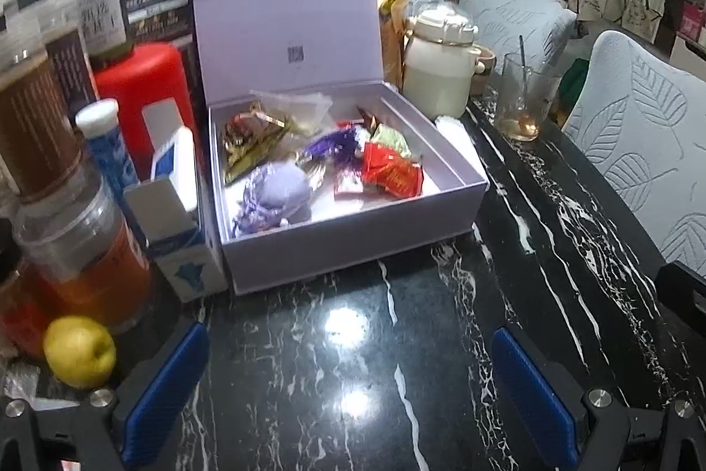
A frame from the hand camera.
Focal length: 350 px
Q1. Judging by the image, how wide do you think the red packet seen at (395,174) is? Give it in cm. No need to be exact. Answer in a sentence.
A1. The width across the red packet seen at (395,174) works out to 4 cm.

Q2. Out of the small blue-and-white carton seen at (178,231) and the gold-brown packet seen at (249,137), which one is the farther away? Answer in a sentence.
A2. Looking at the small blue-and-white carton seen at (178,231) and the gold-brown packet seen at (249,137), the one further back is the gold-brown packet.

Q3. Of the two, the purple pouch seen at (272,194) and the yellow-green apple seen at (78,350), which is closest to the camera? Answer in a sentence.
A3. Of the purple pouch seen at (272,194) and the yellow-green apple seen at (78,350), the camera is closer to the yellow-green apple.

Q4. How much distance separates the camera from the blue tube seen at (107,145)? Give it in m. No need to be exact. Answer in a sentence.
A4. The distance between the lens and the blue tube seen at (107,145) is 0.20 m.

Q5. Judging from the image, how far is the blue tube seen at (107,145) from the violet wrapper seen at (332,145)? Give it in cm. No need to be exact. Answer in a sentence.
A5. Measured point to point, the blue tube seen at (107,145) and the violet wrapper seen at (332,145) are 22 cm apart.

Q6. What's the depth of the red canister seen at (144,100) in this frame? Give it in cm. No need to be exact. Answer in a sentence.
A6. The camera is separated from the red canister seen at (144,100) by 24 cm.

